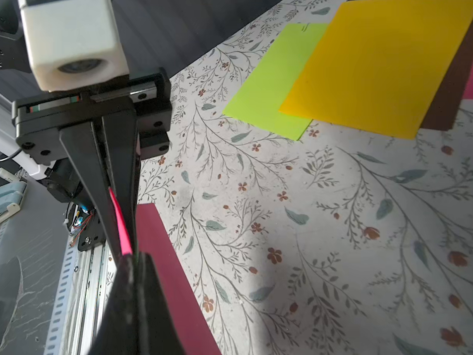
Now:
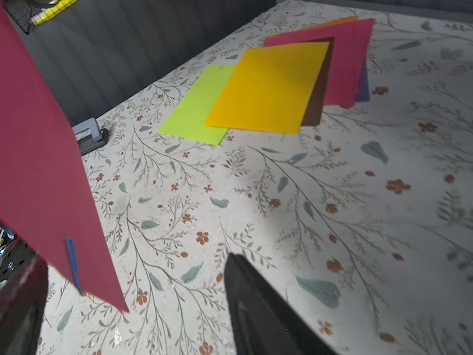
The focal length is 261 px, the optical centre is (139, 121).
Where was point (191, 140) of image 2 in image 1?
[263, 129]
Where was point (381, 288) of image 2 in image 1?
out of view
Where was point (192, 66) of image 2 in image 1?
[266, 24]
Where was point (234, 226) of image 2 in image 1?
[313, 251]
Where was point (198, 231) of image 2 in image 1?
[269, 246]
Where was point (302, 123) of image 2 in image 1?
[423, 124]
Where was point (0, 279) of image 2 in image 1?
[80, 249]
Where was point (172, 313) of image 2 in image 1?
[239, 331]
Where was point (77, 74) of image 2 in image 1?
[133, 42]
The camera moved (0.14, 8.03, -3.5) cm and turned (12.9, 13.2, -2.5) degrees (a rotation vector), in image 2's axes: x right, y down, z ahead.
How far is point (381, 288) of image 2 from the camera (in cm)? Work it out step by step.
In image 1: out of view, so can't triangulate
Depth: about 20.9 cm
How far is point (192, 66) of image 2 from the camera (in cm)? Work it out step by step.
In image 1: (266, 24)
Lens distortion: small, but non-square pixels can throw off triangulation
Depth: about 65.7 cm
